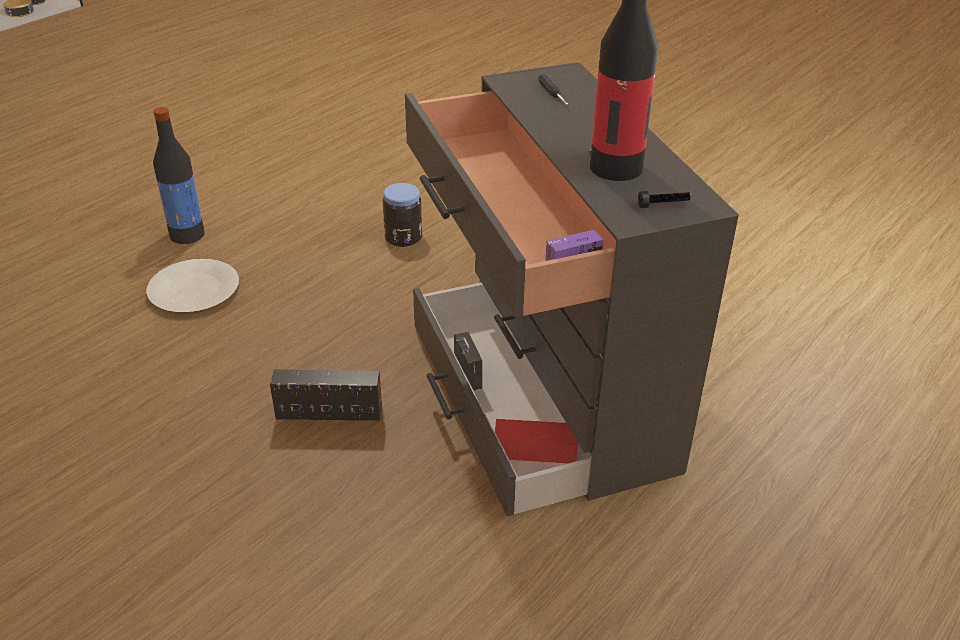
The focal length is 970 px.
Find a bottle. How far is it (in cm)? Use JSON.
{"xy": [176, 184], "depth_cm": 204.2}
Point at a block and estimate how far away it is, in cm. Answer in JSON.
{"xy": [537, 441], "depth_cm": 159.8}
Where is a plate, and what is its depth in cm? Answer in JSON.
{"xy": [192, 285], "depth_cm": 200.8}
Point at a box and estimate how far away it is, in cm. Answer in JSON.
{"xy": [469, 359], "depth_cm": 171.9}
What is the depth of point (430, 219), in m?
2.220
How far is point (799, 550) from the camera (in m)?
1.495
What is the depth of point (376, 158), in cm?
243.9
